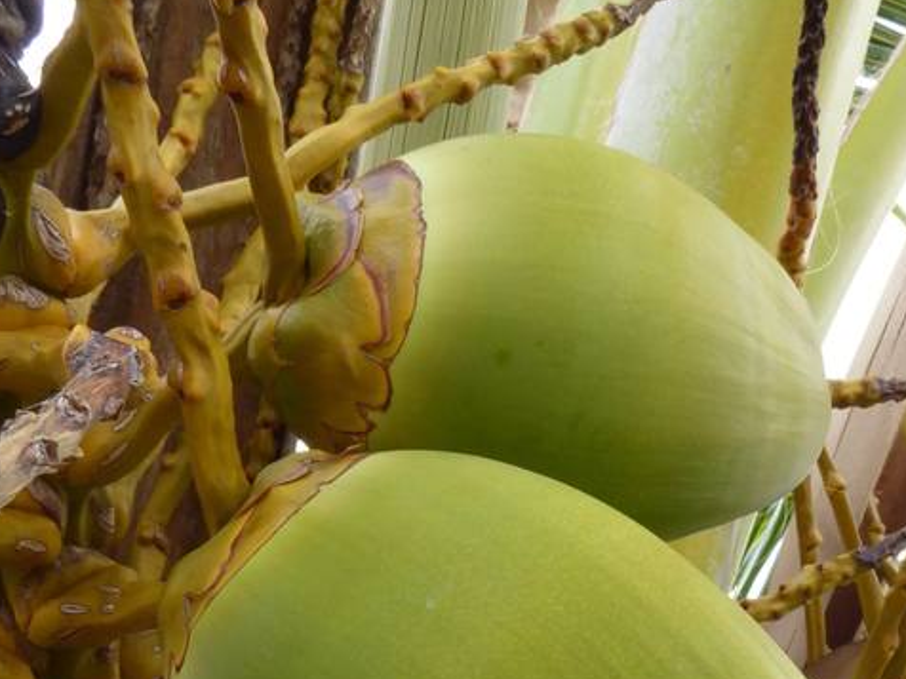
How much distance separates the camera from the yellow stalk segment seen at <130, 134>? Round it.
50 cm.
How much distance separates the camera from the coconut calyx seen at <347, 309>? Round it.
59 cm.
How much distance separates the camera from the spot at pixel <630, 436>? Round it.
60 cm.
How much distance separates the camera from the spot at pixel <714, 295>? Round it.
61 cm.
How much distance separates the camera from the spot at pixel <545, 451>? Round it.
59 cm.
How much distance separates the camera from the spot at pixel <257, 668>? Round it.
51 cm.
